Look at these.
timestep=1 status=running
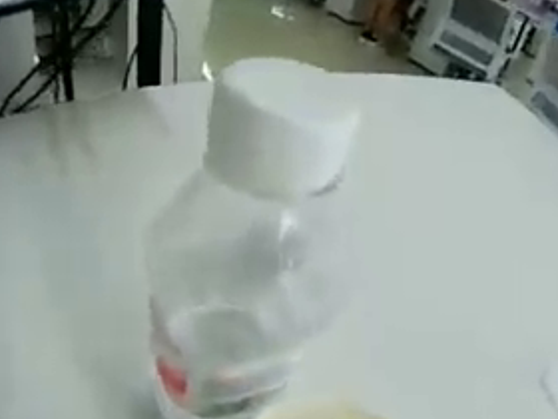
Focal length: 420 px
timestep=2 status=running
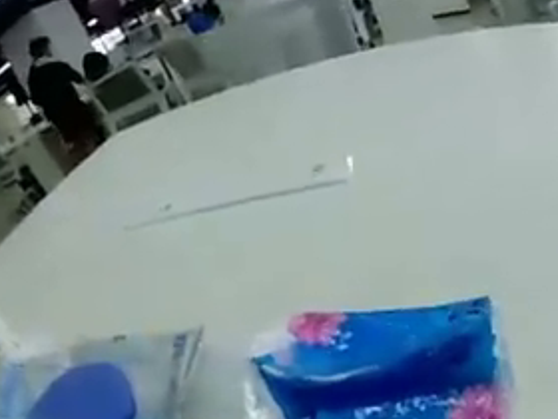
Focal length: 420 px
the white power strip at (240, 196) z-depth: 19 inches.
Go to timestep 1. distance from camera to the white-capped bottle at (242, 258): 4 inches.
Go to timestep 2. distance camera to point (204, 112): 36 inches.
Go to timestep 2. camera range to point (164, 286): 15 inches.
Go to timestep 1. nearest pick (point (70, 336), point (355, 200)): Point (70, 336).
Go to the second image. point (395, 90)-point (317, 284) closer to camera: Point (317, 284).
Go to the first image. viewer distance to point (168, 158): 14 inches.
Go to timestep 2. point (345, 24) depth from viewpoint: 46 inches.
